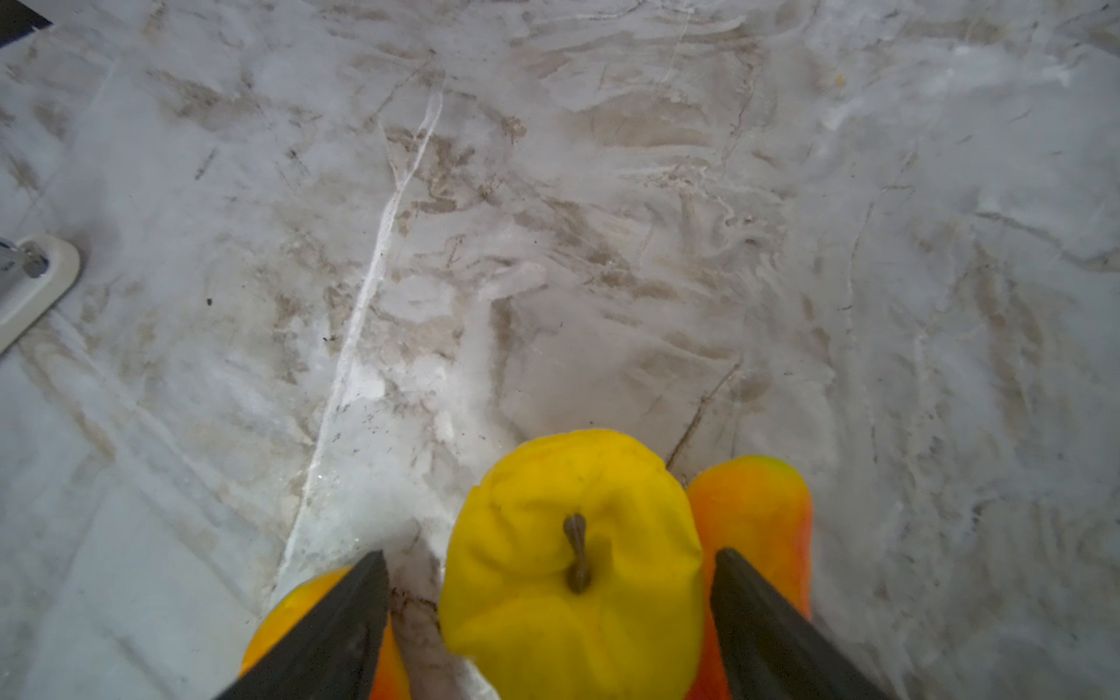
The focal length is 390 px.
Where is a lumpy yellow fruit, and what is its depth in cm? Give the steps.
Position in the image: (576, 564)
Edge pixels: (447, 565), (700, 565)
Size in pixels = 700 - 447 = 253 px
Real size ≈ 5.6 cm
Depth = focal length * real size / size in pixels = 390 * 5.6 / 253 = 8.6 cm
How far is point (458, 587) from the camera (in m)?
0.087
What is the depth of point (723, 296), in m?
0.161
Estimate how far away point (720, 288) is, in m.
0.162
